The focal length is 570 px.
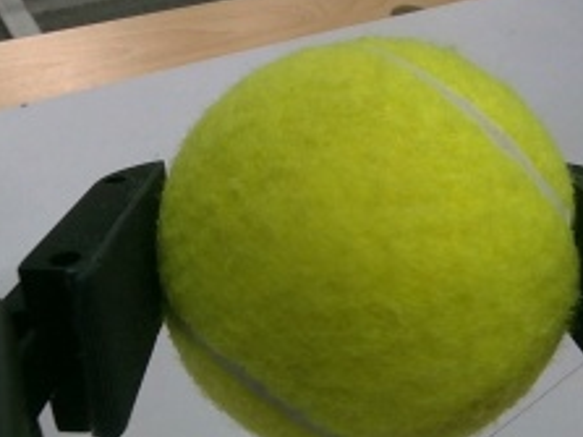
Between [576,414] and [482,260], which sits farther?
[576,414]

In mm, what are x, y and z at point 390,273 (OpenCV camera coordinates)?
(13, 7, 75)

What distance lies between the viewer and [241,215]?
0.082 meters

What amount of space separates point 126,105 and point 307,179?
12.38 inches

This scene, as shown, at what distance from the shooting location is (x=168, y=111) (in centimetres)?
36.9

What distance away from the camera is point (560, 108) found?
431 millimetres

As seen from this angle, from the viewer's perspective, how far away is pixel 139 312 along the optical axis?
0.305 ft

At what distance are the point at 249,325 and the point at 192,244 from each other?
1.6 cm

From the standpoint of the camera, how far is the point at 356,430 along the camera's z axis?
0.083 metres

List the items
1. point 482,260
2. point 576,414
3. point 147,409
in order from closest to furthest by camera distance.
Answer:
point 482,260 → point 147,409 → point 576,414

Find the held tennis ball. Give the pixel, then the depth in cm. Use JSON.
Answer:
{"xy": [369, 244], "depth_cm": 7.5}

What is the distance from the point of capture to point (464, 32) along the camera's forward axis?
49.2 centimetres

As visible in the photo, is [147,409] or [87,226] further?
[147,409]

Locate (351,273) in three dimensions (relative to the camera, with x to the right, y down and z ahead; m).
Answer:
(0.008, 0.007, 0.076)

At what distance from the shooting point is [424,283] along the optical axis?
0.075 meters

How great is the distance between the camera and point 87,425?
0.272 feet

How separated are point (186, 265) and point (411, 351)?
3.7 cm

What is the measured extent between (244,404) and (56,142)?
0.944ft
